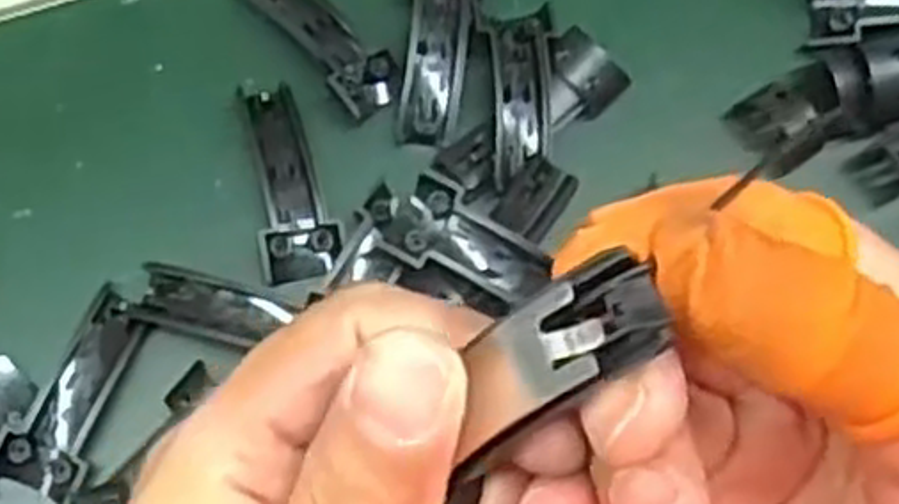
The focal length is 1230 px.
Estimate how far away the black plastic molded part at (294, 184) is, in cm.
36.2
